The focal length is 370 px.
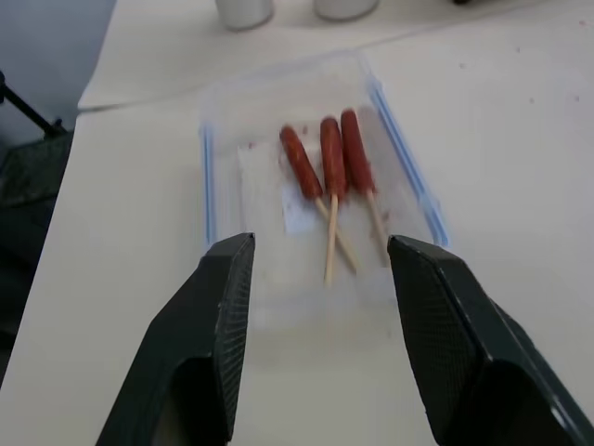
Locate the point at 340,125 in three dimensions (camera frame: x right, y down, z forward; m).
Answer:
(0.045, -0.088, 0.322)

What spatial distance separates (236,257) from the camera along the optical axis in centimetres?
7.9

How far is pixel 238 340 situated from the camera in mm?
72

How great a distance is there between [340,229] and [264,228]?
60mm

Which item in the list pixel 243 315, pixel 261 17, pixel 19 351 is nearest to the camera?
pixel 243 315

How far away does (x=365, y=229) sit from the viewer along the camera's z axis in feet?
0.855

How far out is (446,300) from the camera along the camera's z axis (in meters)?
0.066

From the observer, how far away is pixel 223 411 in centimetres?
6.2

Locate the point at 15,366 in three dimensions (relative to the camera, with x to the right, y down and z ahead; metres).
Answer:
(-0.217, 0.113, 0.284)

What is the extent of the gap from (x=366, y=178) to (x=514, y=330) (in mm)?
217

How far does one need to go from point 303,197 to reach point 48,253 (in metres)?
0.254

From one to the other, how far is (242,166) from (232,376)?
0.269m

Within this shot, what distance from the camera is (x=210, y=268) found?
0.075m

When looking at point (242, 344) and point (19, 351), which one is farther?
point (19, 351)

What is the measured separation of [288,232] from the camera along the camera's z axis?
281 mm

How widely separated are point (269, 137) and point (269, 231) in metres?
0.097

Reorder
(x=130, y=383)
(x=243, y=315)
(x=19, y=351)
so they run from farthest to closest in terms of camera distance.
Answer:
1. (x=19, y=351)
2. (x=243, y=315)
3. (x=130, y=383)

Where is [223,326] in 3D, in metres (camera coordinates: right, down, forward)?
(-0.012, 0.018, 0.063)

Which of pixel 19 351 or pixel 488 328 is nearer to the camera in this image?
pixel 488 328

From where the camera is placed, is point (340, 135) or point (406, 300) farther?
point (340, 135)

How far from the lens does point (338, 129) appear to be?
0.998 feet

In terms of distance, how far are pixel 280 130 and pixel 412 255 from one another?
25.7 centimetres

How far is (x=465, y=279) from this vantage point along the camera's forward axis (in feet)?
0.226
